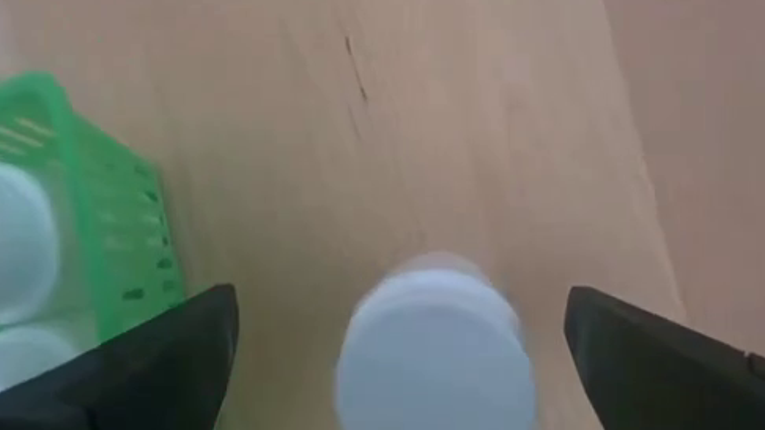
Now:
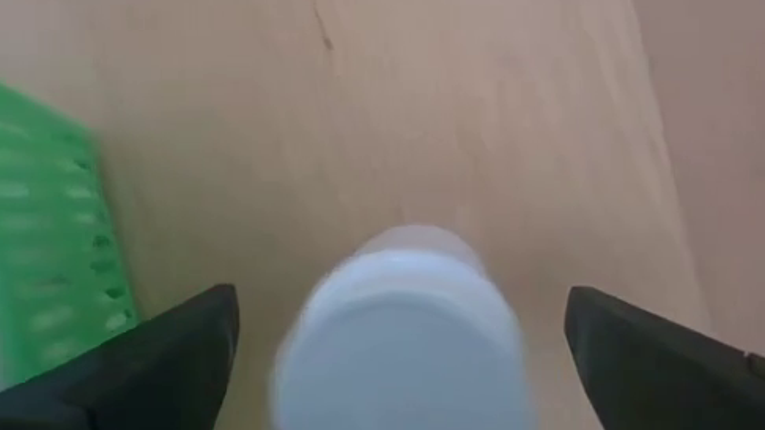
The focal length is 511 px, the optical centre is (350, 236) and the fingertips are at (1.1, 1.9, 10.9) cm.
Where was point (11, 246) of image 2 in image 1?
[108, 261]
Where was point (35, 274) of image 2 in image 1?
[121, 287]
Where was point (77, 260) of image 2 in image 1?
[149, 277]
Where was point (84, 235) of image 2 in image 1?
[154, 256]
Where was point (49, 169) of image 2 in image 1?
[130, 199]
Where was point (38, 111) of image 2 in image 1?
[120, 146]
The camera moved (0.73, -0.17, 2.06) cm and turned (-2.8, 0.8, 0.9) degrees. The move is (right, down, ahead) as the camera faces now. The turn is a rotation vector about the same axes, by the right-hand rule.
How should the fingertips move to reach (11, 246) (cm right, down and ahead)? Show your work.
Same point in image 1: (108, 261)
Lens distortion: small
Without the rotation = (108, 261) rotated by (2.8, -0.8, -0.9) degrees = (100, 240)
Disparity in x = 100 − 11 = 89 px
Pixels from centre = 100 − 350 = -250 px
Depth = (focal length × move right − pixels from centre × move ahead) ÷ disparity = (511 × 0.73 − (-250) × 2.06) ÷ 89 = (373.03 − (-515)) ÷ 89 = 888.03 ÷ 89 = 10.0 cm
Right of the camera = (x − centre x) × depth ÷ focal length = (11 − 350) × 10.0 ÷ 511 = -6.6 cm
Down from the camera = (y − centre y) × depth ÷ focal length = (246 − 236) × 10.0 ÷ 511 = 0.2 cm
Offset = (right, down, depth) − fingertips = (-6.6, 0.2, 10.0) − (1.1, 1.9, 10.9) = (-7.7, -1.7, -0.9) cm
Would the fingertips close on that exact spot? no
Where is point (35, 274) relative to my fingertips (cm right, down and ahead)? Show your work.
Same point in image 1: (121, 287)
Lens distortion: small
Without the rotation = (121, 287) rotated by (2.8, -0.8, -0.9) degrees = (114, 266)
Disparity in x = 114 − 35 = 79 px
Pixels from centre = 114 − 350 = -236 px
Depth = (focal length × move right − pixels from centre × move ahead) ÷ disparity = (511 × 0.73 − (-236) × 2.06) ÷ 79 = (373.03 − (-486.16)) ÷ 79 = 859.19 ÷ 79 = 10.9 cm
Right of the camera = (x − centre x) × depth ÷ focal length = (35 − 350) × 10.9 ÷ 511 = -6.7 cm
Down from the camera = (y − centre y) × depth ÷ focal length = (274 − 236) × 10.9 ÷ 511 = 0.8 cm
Offset = (right, down, depth) − fingertips = (-6.7, 0.8, 10.9) − (1.1, 1.9, 10.9) = (-7.8, -1.1, 0.0) cm
Would the fingertips close on that exact spot? no
